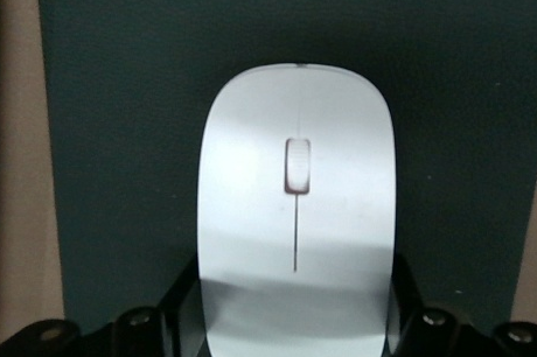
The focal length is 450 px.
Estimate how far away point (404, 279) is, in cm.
13.9
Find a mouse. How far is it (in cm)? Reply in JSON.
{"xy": [295, 197], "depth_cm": 13.7}
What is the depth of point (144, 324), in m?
0.111
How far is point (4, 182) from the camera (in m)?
0.155
